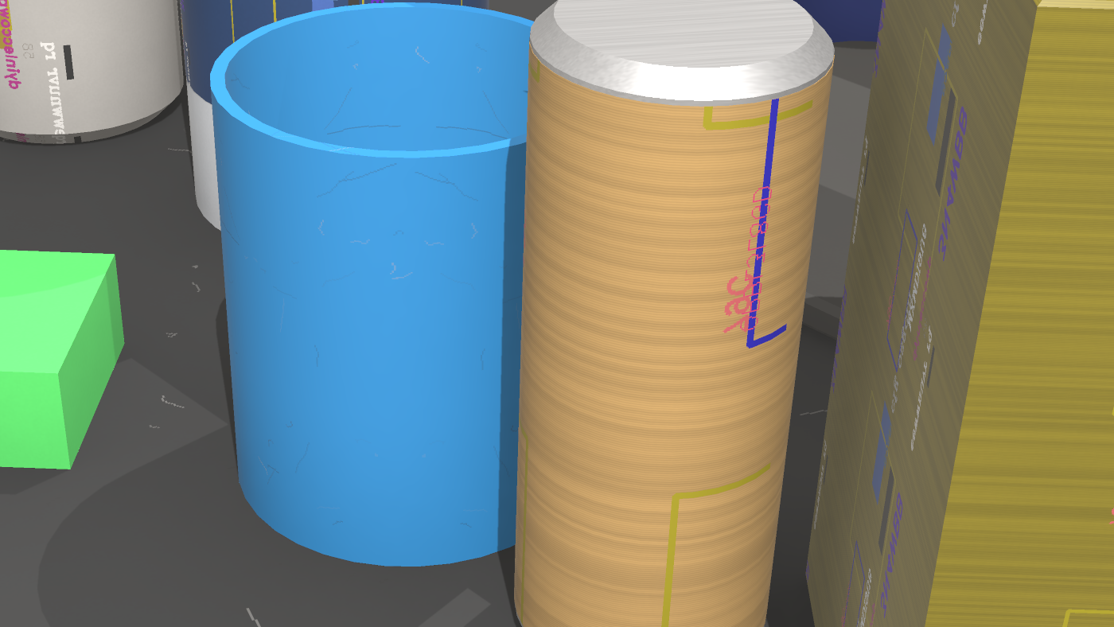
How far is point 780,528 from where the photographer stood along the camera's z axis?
0.40 metres

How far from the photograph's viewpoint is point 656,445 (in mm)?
321

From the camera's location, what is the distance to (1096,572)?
0.865ft

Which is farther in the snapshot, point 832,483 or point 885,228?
point 832,483

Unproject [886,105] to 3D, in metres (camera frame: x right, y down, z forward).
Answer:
(0.058, -0.037, 0.313)

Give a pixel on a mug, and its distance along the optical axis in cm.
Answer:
(376, 275), 34.9 cm

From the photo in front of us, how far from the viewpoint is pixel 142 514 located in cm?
39.9

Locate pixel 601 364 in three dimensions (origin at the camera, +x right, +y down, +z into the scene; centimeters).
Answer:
(0.8, 0.9, 31.5)

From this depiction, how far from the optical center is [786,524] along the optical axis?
1.326ft

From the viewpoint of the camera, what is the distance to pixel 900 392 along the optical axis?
0.29m

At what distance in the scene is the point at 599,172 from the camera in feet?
0.97

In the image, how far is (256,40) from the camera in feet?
1.26

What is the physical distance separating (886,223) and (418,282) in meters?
0.09

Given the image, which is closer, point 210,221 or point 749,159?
point 749,159

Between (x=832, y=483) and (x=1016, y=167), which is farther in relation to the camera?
(x=832, y=483)

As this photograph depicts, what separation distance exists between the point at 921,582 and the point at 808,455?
6.12 inches

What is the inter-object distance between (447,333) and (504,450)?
0.04 metres

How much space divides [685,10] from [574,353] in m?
0.06
